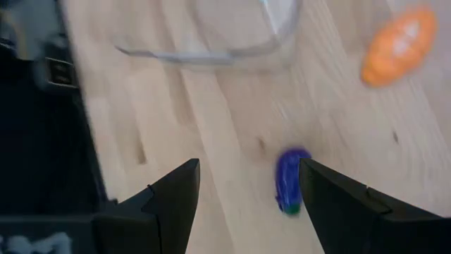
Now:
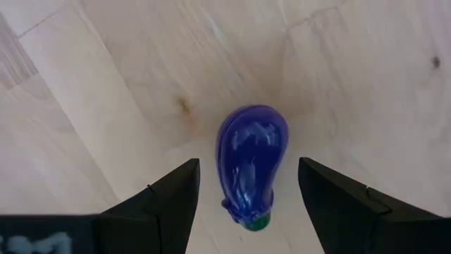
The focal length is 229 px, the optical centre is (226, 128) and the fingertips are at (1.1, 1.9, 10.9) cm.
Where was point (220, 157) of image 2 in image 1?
[277, 174]
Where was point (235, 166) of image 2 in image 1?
[284, 180]
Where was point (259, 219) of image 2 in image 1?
[294, 204]
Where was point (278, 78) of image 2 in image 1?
[312, 138]
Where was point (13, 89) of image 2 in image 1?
[181, 126]
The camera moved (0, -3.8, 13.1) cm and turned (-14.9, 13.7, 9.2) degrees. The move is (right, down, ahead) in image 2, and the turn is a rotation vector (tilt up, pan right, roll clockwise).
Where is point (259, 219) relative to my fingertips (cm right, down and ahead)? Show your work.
Match in image 1: (294, 204)
Lens distortion: small
Corrected for the turn = (294, 204) rotated by (14.9, -13.7, -9.2) degrees = (241, 134)
Disparity in y = 134 - 219 = -85 px
Pixels from centre = 134 - 128 = 6 px
Depth = (focal length * move down - pixels from centre * move ahead) / disparity = (229 * (-3.8) - 6 * 13.1) / (-85) = (-870.2 - 78.6) / (-85) = -948.8 / (-85) = 11.2 cm
Right of the camera = (x - centre x) * depth / focal length = (259 - 226) * 11.2 / 229 = 1.6 cm
Down from the camera = (y - centre y) * depth / focal length = (219 - 128) * 11.2 / 229 = 4.5 cm
Offset = (right, down, depth) - fingertips = (1.6, 4.5, 11.2) - (1.1, 1.9, 10.9) = (0.5, 2.6, 0.3) cm
Would the fingertips close on that exact spot? no
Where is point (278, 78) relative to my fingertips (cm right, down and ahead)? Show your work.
Match in image 1: (312, 138)
Lens distortion: small
Corrected for the turn = (312, 138) rotated by (14.9, -13.7, -9.2) degrees = (251, 69)
Disparity in x = 251 - 278 = -27 px
Pixels from centre = 251 - 226 = 25 px
Depth = (focal length * move right - pixels from centre * move ahead) / disparity = (229 * 0 - 25 * 13.1) / (-27) = (0 - 327.5) / (-27) = -327.5 / (-27) = 12.1 cm
Right of the camera = (x - centre x) * depth / focal length = (278 - 226) * 12.1 / 229 = 2.7 cm
Down from the camera = (y - centre y) * depth / focal length = (78 - 128) * 12.1 / 229 = -2.6 cm
Offset = (right, down, depth) - fingertips = (2.7, -2.6, 12.1) - (1.1, 1.9, 10.9) = (1.6, -4.5, 1.2) cm
Would the fingertips close on that exact spot? no
